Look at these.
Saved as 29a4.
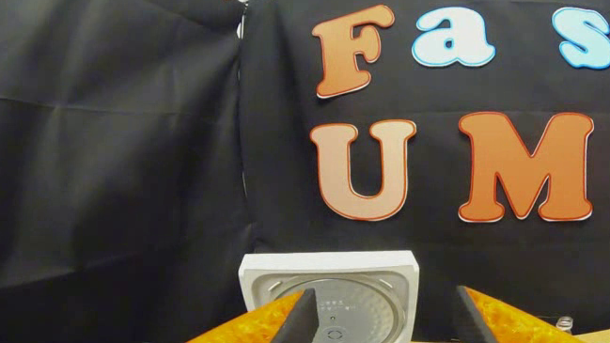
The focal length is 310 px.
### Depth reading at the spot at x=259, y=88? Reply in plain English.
The spot at x=259, y=88 has a depth from the camera of 106.6 cm.

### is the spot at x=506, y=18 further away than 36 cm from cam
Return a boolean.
true

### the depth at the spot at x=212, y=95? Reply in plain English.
Relative to the camera, the spot at x=212, y=95 sits at a depth of 98.2 cm.

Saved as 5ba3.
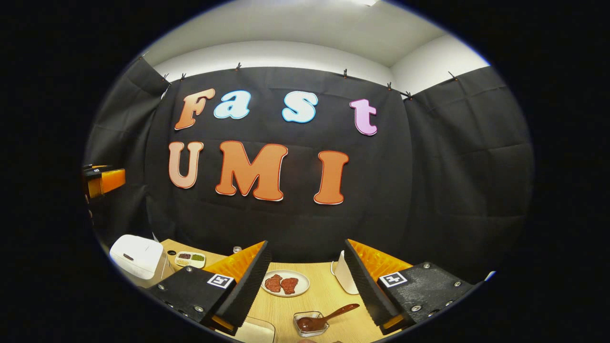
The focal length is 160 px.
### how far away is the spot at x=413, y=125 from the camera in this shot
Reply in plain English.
The spot at x=413, y=125 has a depth from the camera of 86.1 cm.

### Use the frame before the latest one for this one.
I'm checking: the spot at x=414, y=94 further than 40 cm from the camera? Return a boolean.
true

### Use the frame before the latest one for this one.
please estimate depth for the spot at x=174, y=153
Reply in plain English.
The camera sees the spot at x=174, y=153 at a depth of 81.4 cm.

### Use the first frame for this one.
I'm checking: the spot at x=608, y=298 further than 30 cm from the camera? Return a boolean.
true

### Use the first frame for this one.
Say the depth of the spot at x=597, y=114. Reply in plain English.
As far as I can tell, the spot at x=597, y=114 is 44.9 cm from the camera.

